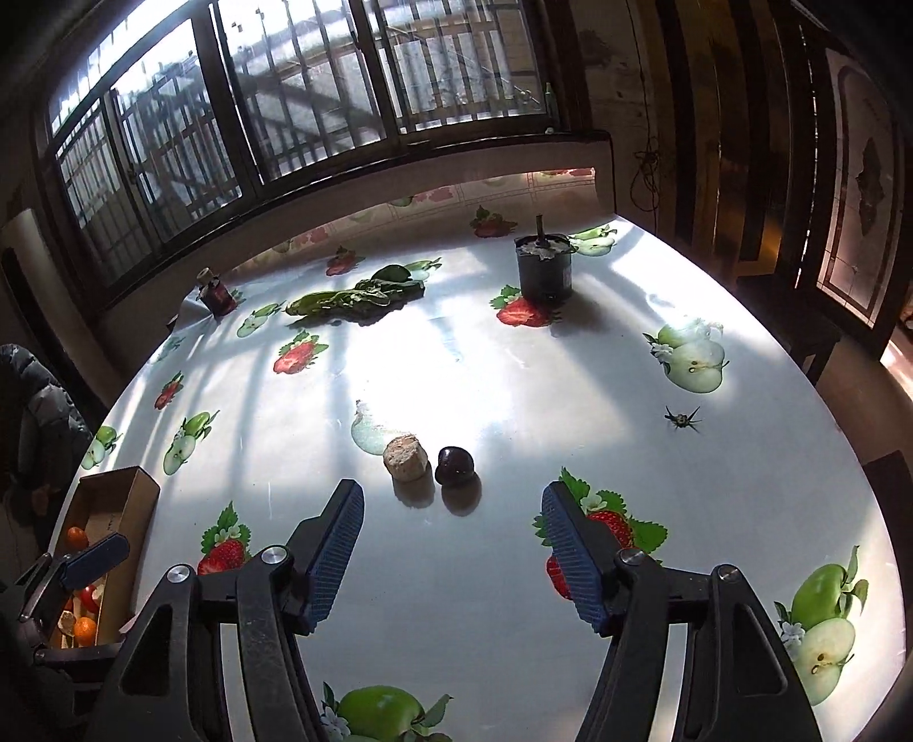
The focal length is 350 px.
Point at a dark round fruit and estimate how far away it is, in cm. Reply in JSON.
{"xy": [455, 462], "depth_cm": 21.5}
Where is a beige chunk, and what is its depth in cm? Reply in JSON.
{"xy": [404, 454], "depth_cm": 22.5}
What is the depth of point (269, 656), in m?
0.043
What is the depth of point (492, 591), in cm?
17.0
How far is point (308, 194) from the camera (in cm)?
103.5
